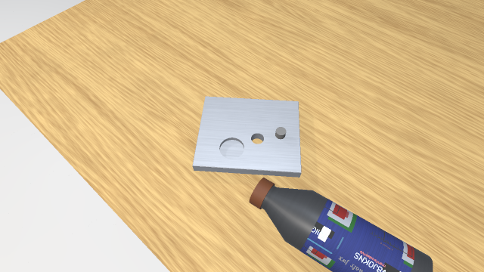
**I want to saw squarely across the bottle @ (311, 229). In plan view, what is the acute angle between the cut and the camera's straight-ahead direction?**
33 degrees

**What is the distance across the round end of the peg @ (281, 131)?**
0.5 in

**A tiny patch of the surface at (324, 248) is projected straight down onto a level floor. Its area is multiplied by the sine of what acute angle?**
40 degrees

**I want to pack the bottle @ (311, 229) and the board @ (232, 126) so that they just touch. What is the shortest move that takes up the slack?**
0.9 in

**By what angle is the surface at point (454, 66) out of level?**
0 degrees

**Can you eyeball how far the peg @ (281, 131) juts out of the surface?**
0.3 in

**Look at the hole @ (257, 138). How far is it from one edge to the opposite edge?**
0.6 in

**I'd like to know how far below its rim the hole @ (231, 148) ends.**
0.2 in

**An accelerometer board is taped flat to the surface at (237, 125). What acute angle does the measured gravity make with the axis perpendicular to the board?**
0 degrees

